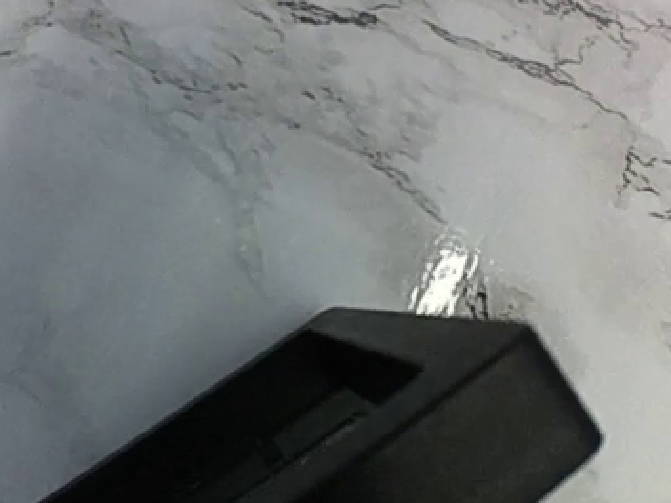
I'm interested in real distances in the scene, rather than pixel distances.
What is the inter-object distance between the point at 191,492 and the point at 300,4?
0.092 metres

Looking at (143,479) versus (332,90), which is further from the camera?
(332,90)

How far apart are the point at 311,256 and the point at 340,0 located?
0.052 meters

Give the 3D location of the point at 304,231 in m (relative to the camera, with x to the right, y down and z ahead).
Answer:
(-0.006, -0.004, 0.114)

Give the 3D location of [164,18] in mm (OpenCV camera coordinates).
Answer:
(-32, -45, 116)

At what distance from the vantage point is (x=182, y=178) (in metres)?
0.112

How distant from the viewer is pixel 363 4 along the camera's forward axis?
0.403ft

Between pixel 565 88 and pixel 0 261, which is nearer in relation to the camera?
pixel 0 261

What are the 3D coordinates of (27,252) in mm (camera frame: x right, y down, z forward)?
(-55, 0, 106)

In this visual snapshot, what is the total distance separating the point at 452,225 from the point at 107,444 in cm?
7.4

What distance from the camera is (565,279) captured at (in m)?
0.121

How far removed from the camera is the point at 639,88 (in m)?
0.131

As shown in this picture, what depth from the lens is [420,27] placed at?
0.124 metres

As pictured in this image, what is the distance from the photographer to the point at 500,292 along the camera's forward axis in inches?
4.67

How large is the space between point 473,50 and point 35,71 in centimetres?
8.6

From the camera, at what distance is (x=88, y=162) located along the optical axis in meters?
0.110

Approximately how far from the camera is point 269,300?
0.111 metres

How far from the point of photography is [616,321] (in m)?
0.122

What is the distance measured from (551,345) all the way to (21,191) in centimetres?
10.4

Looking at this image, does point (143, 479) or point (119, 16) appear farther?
point (119, 16)
